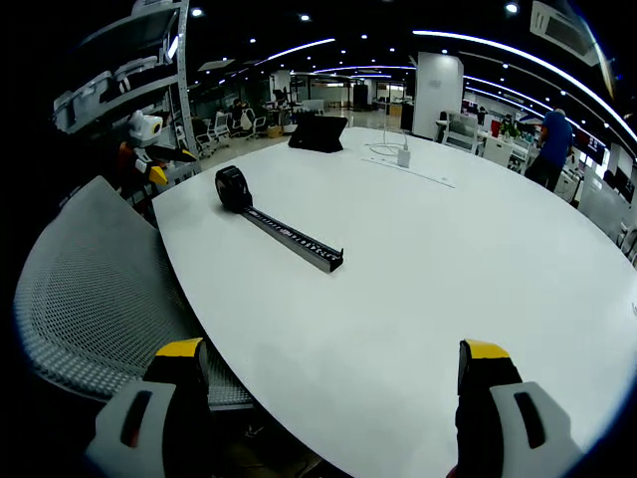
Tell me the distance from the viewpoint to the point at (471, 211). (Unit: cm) About 38.8 centimeters
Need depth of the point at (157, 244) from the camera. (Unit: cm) About 33.6 centimeters
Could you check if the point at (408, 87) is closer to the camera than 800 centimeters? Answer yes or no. Yes
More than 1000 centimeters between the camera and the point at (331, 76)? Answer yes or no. No
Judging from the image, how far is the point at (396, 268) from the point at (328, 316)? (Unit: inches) About 4.5 inches
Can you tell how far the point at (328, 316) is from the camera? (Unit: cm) About 22.0 centimeters
